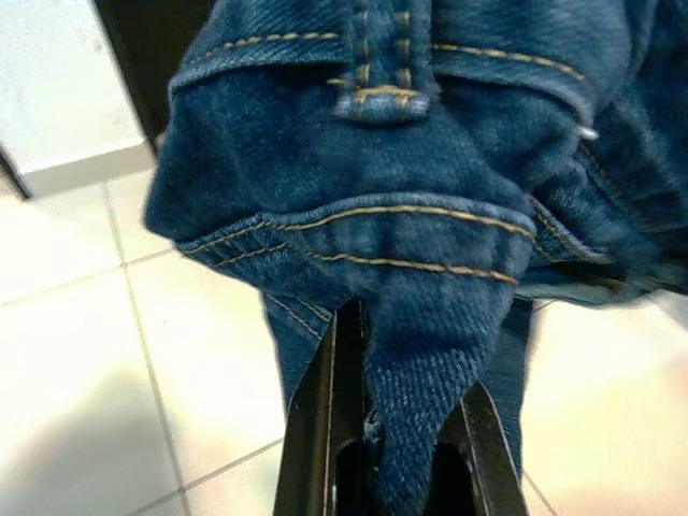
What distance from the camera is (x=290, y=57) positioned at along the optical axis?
7.3 cm

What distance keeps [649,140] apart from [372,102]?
0.064 meters

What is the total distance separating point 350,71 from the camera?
70 millimetres

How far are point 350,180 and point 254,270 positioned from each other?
0.046 metres

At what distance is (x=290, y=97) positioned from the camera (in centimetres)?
7.6

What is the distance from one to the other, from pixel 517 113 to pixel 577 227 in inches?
1.72

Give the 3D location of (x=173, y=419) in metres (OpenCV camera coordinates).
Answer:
(-0.340, 0.319, 0.853)

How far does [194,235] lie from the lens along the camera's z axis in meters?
0.108

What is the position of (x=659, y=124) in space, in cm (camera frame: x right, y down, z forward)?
(6.5, -2.8, 9.1)

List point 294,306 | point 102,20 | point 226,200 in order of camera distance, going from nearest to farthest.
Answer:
point 226,200 < point 294,306 < point 102,20

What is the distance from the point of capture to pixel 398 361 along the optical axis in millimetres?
65

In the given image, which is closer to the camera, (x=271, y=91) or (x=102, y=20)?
(x=271, y=91)

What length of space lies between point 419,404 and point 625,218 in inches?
2.87

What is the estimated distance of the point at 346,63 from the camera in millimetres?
70

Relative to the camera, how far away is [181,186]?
0.319 ft

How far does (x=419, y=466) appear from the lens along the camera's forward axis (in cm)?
6.2

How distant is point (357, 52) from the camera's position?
0.069 meters

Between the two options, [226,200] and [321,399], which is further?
[226,200]

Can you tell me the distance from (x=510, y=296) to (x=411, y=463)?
0.029 meters

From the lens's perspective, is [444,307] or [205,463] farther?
[205,463]

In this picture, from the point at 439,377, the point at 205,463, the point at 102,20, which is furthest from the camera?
the point at 102,20

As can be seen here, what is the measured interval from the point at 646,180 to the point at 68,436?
3.282 feet

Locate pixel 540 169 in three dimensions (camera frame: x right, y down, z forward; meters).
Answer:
(0.032, -0.015, 0.073)
